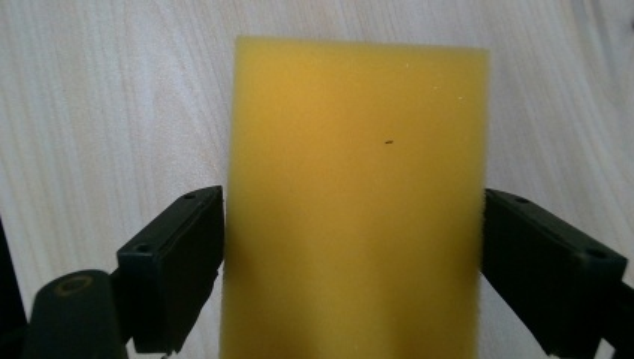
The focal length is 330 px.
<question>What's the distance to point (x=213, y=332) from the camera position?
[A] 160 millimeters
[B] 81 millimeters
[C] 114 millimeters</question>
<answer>C</answer>
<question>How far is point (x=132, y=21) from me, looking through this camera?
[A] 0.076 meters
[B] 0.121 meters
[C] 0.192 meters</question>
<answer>B</answer>
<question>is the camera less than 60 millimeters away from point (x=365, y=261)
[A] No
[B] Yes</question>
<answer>A</answer>
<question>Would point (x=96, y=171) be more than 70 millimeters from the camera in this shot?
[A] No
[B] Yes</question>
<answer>B</answer>
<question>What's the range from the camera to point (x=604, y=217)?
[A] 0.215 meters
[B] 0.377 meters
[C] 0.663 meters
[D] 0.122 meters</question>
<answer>D</answer>
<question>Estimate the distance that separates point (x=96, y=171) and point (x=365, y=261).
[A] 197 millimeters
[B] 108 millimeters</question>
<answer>B</answer>
